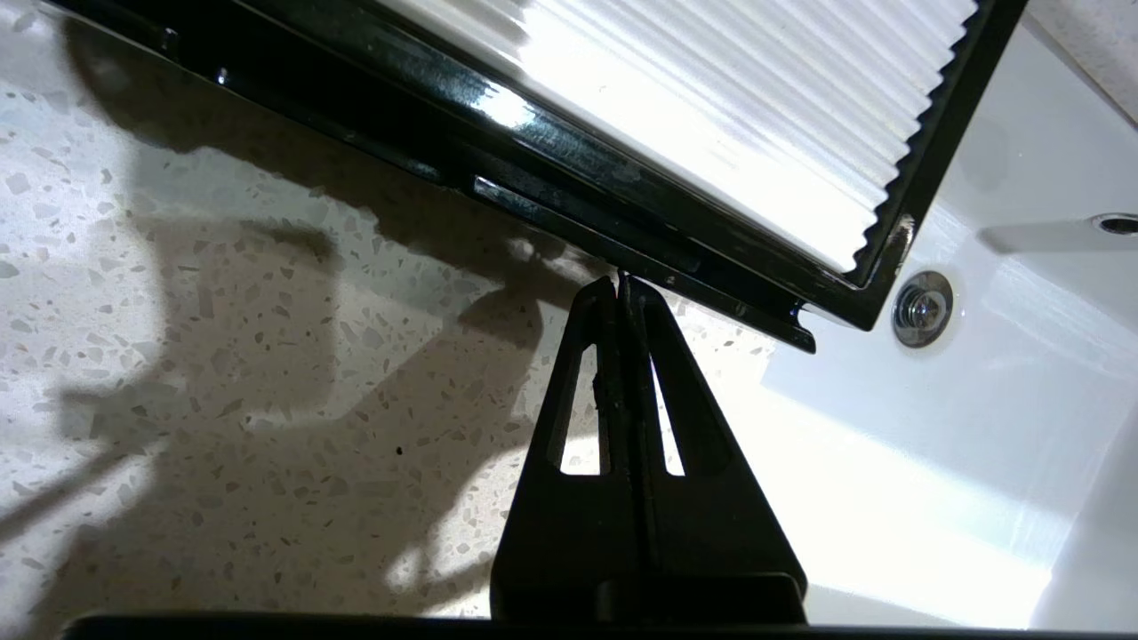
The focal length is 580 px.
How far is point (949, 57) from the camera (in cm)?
11.8
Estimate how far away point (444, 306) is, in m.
0.16
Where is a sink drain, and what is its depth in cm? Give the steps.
Position in the image: (922, 308)
Endpoints: (909, 346), (936, 272)
Apparent span = sqrt((936 - 909)^2 + (346 - 272)^2) = 79 px
Physical span: about 5.7 cm
Distance from the camera = focal length * physical span / apparent span = 580 * 5.7 / 79 = 41.8 cm
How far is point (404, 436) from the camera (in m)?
0.16
